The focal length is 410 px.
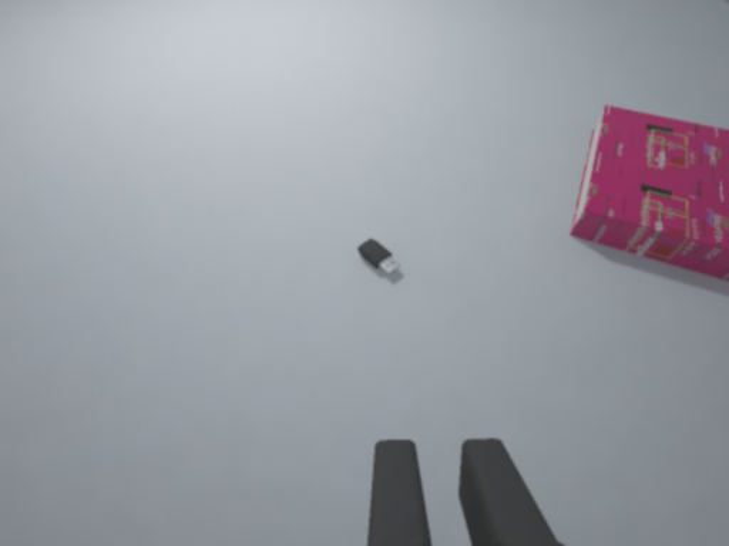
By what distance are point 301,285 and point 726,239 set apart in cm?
31.4

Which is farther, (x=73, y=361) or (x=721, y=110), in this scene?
(x=721, y=110)

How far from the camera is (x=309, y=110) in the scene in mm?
458

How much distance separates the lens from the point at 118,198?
375 millimetres

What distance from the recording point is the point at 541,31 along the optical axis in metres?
0.57

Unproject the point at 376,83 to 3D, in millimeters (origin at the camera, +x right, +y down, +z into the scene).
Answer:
(15, -230, 491)

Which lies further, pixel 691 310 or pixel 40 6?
pixel 40 6

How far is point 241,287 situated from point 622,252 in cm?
30.4

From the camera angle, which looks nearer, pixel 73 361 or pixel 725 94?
pixel 73 361

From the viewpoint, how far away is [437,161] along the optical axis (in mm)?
400

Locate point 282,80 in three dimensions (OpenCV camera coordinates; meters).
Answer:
(-0.100, -0.237, 0.499)

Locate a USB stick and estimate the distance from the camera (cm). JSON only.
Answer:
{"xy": [378, 256], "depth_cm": 31.7}

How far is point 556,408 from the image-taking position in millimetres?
253

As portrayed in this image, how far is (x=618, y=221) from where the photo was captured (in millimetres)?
310

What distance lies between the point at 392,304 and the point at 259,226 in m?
0.14

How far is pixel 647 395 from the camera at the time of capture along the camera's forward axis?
25.6 centimetres

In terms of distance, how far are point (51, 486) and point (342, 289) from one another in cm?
21.0

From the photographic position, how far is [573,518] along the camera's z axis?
0.22 meters
